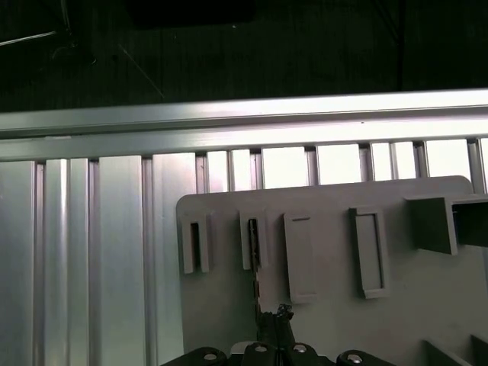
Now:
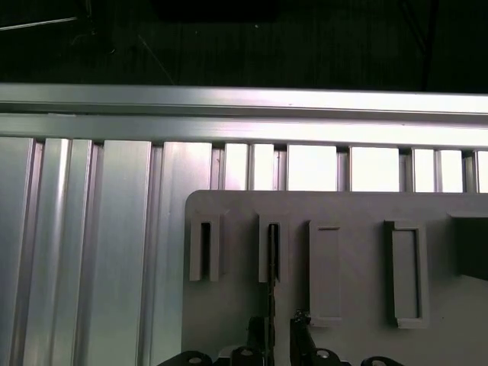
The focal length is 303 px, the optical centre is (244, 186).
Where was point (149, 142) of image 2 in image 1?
[139, 156]
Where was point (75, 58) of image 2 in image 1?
[57, 71]
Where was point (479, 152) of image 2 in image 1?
[428, 142]
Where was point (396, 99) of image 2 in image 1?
[353, 101]
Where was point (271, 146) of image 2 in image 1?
[247, 150]
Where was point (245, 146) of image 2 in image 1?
[224, 152]
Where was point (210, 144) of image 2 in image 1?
[193, 153]
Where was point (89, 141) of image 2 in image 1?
[85, 159]
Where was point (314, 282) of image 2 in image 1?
[292, 265]
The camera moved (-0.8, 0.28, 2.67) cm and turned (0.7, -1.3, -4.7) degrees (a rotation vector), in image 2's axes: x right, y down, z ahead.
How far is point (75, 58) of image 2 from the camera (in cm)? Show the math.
Match in image 1: (57, 71)
Lens distortion: small
Corrected for the turn = (57, 71) rotated by (-0.7, 1.3, 4.7) degrees = (77, 62)
Parallax in y = 62 - 58 = 4 px, too small to triangulate
Depth by eye ≈ 104.1 cm
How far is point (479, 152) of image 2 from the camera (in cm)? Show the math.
Match in image 1: (428, 142)
Lens distortion: small
Corrected for the turn = (428, 142) rotated by (-0.7, 1.3, 4.7) degrees = (440, 161)
Parallax in x = 440 - 479 = -39 px
Pixels from centre = 440 - 244 = 196 px
Depth = (focal length × move right - pixels from centre × move ahead) / parallax = (303 × (-0.8) - 196 × 2.67) / (-39) = (-242.4 - 523.32) / (-39) = -765.72 / (-39) = 19.6 cm
